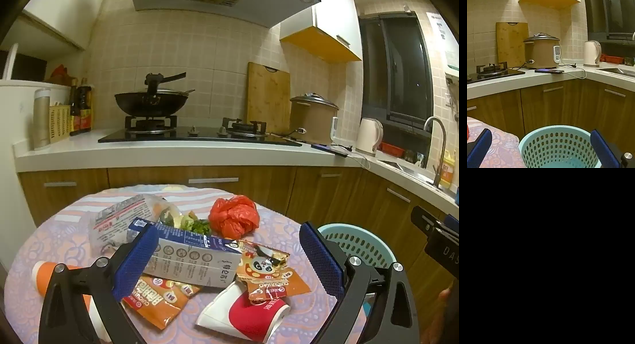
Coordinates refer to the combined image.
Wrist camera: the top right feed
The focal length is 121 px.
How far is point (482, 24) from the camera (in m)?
0.82
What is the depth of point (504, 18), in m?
0.91
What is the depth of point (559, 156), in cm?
49.6
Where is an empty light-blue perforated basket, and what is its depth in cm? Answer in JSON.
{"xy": [558, 158], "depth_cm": 49.8}
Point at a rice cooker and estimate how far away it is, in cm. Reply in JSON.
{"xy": [542, 50], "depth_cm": 76.4}
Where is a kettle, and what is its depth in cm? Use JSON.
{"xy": [591, 53], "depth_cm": 94.6}
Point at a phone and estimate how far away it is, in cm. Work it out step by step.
Location: (549, 71)
Edge pixels: (534, 71), (564, 71)
Size in the image = 564 - 534 = 30 px
Real size ~ 17.1 cm
Distance from the camera = focal length * real size / size in the image = 121 * 17.1 / 30 = 69.0 cm
